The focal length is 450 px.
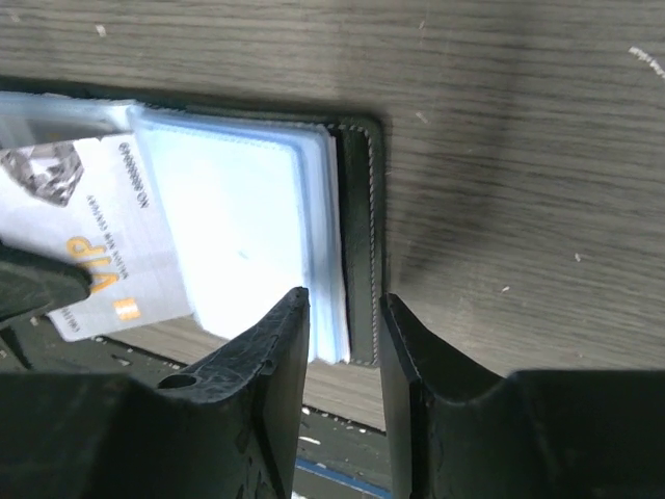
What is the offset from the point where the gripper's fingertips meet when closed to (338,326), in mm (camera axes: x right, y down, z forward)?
(-1, 10, 11)

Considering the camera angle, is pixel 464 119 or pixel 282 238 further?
pixel 282 238

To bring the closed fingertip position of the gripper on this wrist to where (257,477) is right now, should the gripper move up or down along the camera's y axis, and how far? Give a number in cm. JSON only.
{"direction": "down", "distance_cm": 1.9}

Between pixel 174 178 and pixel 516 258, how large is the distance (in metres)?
0.112

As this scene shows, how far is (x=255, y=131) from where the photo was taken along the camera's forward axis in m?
0.129

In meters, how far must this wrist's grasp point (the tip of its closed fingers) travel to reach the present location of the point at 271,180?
0.046

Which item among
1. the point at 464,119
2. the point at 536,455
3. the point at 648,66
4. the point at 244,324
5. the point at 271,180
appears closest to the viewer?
the point at 536,455

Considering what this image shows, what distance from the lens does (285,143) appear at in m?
0.124

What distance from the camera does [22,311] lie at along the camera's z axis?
17.1cm

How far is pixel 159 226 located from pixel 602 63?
0.148 m

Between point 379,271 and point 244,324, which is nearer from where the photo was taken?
point 379,271

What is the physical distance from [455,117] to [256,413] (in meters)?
0.083

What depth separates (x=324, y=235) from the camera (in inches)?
5.41

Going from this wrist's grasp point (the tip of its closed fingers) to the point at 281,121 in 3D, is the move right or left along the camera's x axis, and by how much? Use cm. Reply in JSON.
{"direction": "left", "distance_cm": 1.8}

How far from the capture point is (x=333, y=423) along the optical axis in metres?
0.231

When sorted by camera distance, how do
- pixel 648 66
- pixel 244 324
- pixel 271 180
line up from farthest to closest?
pixel 244 324
pixel 271 180
pixel 648 66

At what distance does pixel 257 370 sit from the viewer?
0.082m

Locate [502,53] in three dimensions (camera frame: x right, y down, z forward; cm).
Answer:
(3.8, -4.3, 9.8)

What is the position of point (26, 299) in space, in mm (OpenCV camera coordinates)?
(-113, 19, 170)

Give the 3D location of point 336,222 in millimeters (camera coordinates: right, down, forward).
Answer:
(1, -8, 135)

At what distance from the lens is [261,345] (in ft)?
0.314

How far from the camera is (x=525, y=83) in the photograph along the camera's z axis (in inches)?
3.92

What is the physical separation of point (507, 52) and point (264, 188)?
0.247ft

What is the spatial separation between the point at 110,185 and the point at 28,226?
0.032 metres

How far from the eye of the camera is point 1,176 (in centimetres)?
14.7

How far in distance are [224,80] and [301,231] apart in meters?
0.049

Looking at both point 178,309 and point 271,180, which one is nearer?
point 271,180
